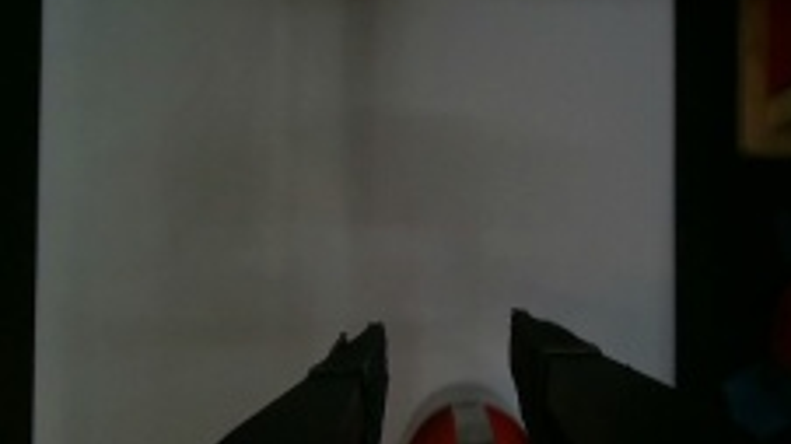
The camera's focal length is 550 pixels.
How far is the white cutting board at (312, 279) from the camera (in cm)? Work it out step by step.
True size ≈ 27.7 cm
Opposite edges: (40, 279), (673, 279)
Size in the image = 673 - 40 = 633 px
Depth = focal length × true size / size in the image = 550 × 27.7 / 633 = 24.1 cm
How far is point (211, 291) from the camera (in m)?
0.23
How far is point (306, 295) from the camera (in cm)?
23.3
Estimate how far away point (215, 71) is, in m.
0.24
